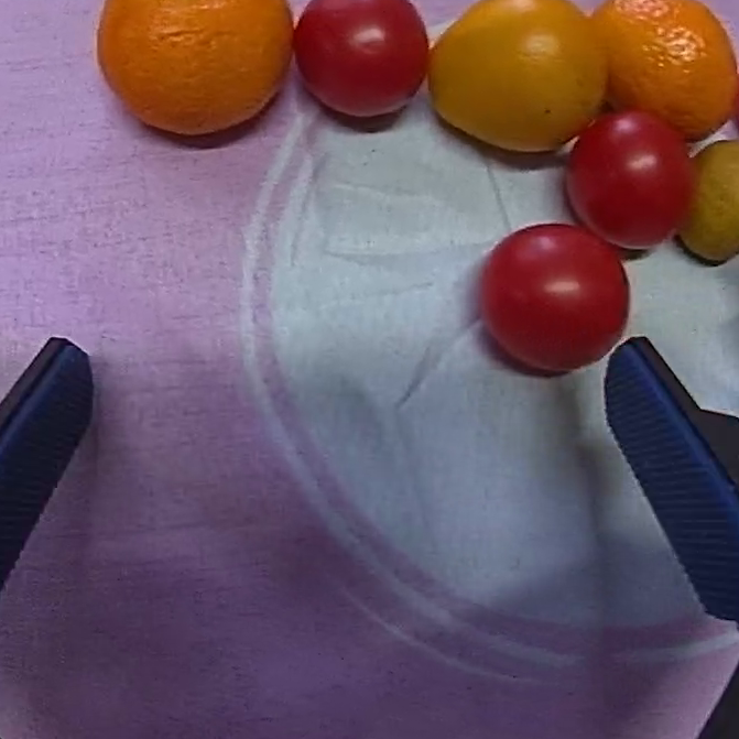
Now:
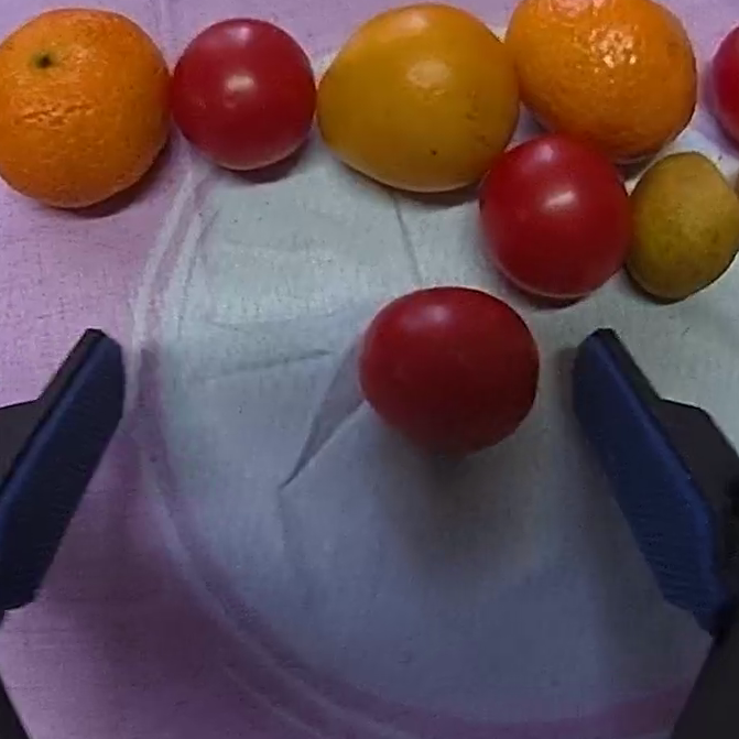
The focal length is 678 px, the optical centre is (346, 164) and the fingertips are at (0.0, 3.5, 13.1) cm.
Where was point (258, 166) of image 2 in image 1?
[370, 115]
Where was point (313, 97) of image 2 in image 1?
[426, 59]
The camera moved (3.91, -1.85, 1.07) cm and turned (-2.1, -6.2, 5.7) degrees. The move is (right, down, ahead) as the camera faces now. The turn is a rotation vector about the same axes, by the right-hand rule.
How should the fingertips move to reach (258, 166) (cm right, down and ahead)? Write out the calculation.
Match in image 1: (370, 115)
Lens distortion: small
With the camera's turn undone = (370, 115) rotated by (2.1, 6.2, -5.7) degrees = (438, 84)
Shift in x = 438 - 258 = 180 px
Pixels from centre = 438 - 346 = 92 px
Depth = (focal length * move right - pixels from centre * move ahead) / shift = (678 * 3.91 - 92 * 1.07) / 180 = (2650.98 - 98.44) / 180 = 2552.54 / 180 = 14.2 cm
Right of the camera = (x - centre x) * depth / focal length = (258 - 346) * 14.2 / 678 = -1.8 cm
Down from the camera = (y - centre y) * depth / focal length = (166 - 164) * 14.2 / 678 = 0.0 cm
From the fingertips = (right, down, depth) - fingertips = (-1.8, 0.0, 14.2) - (0.0, 3.5, 13.1) = (-1.8, -3.5, 1.1) cm
Is that point where the fingertips would close? no
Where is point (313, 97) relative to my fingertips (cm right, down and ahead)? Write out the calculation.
Match in image 1: (426, 59)
Lens distortion: small
With the camera's turn undone = (426, 59) rotated by (2.1, 6.2, -5.7) degrees = (490, 20)
Shift in x = 490 - 313 = 177 px
Pixels from centre = 490 - 346 = 144 px
Depth = (focal length * move right - pixels from centre * move ahead) / shift = (678 * 3.91 - 144 * 1.07) / 177 = (2650.98 - 154.08) / 177 = 2496.9 / 177 = 14.1 cm
Right of the camera = (x - centre x) * depth / focal length = (313 - 346) * 14.1 / 678 = -0.7 cm
Down from the camera = (y - centre y) * depth / focal length = (97 - 164) * 14.1 / 678 = -1.4 cm
From the fingertips = (right, down, depth) - fingertips = (-0.7, -1.4, 14.1) - (0.0, 3.5, 13.1) = (-0.7, -4.9, 1.0) cm
Is that point where the fingertips would close? no
